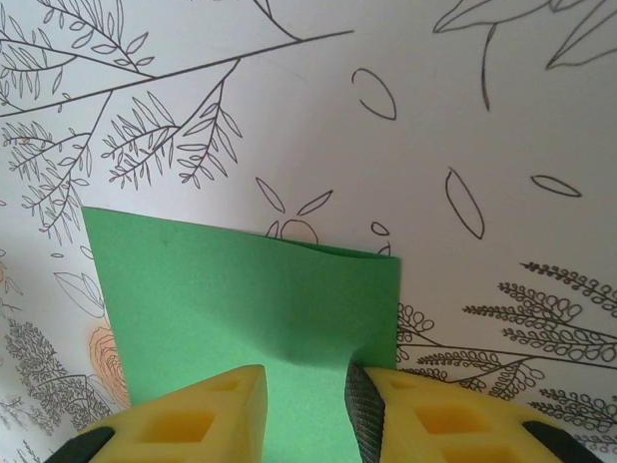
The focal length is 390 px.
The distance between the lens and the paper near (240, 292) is 3.9 inches.
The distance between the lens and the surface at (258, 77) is 3.0 inches.
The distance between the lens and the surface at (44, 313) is 6.1 inches.
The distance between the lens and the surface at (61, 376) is 6.6 inches.
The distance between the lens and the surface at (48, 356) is 6.6 inches.
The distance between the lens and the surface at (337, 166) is 3.0 inches.
